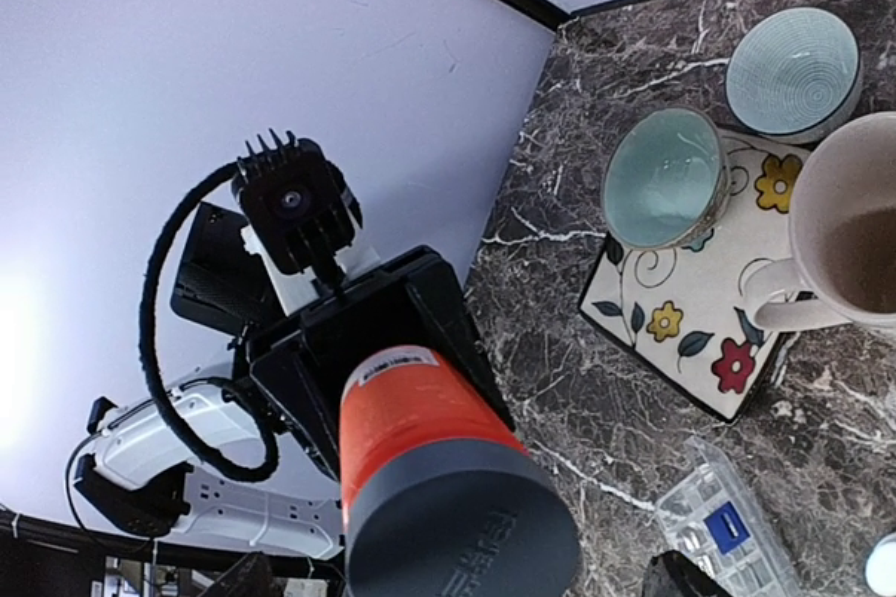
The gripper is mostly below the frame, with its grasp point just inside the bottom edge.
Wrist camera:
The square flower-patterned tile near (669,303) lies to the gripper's right.
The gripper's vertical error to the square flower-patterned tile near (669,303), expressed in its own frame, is 6.8 centimeters down.
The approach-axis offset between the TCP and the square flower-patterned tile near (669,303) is 30.7 centimeters.
